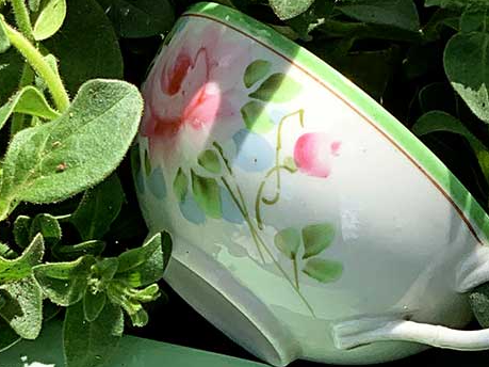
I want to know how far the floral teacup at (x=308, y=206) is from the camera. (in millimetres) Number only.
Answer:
661
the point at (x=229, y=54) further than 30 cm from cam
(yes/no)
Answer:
Yes.
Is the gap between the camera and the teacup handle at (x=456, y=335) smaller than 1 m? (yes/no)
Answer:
Yes.
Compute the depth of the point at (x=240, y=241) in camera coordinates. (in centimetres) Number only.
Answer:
67.0
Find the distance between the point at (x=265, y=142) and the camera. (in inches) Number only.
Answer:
26.2
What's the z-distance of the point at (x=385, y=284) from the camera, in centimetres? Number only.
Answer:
66.5
